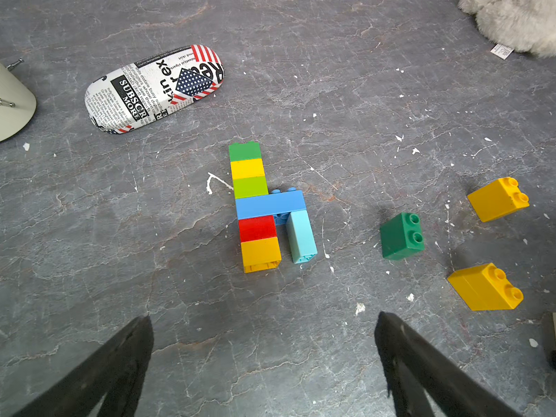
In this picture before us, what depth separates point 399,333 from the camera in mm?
86

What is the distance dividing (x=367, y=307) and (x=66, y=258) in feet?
0.90

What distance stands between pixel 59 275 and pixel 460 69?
22.62 inches

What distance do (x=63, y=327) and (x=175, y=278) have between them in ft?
0.30

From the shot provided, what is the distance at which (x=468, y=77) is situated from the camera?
0.37 meters

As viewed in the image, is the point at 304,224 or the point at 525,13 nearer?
the point at 304,224

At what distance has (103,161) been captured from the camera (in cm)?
24.0

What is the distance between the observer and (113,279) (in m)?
0.20

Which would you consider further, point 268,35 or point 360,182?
point 268,35

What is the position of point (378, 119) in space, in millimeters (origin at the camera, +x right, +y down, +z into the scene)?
(132, -111, 314)

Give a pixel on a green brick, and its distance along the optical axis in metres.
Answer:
(401, 236), 0.215 metres

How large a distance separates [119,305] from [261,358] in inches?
4.98

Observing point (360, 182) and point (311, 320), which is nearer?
point (311, 320)

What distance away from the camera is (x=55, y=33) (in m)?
0.30

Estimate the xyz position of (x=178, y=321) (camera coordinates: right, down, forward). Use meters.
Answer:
(-0.085, 0.089, 0.194)

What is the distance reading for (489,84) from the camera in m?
0.37

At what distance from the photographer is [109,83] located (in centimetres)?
23.4

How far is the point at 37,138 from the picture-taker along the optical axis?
240 millimetres
